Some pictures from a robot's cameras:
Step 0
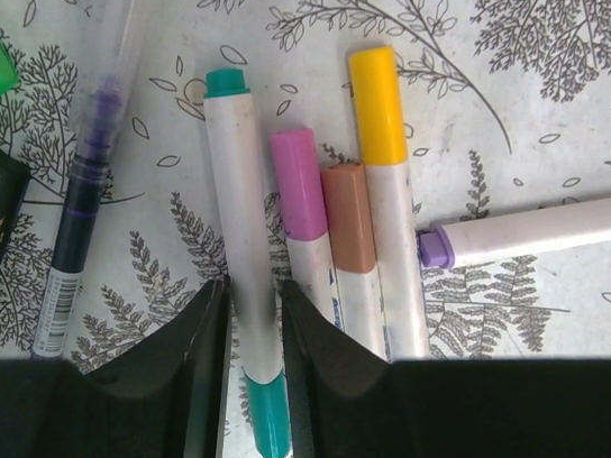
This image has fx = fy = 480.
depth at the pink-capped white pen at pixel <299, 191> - 5.3 inches
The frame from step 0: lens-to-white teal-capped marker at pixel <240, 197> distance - 5.3 inches
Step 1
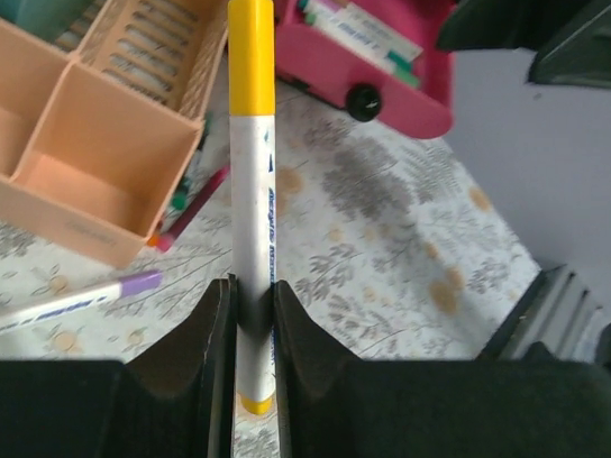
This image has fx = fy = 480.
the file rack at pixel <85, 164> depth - 12.6 inches
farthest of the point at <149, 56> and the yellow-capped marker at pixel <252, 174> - The point at <149, 56>
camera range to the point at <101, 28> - 13.1 inches
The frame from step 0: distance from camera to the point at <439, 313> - 6.3 inches
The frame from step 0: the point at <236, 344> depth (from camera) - 6.1 inches
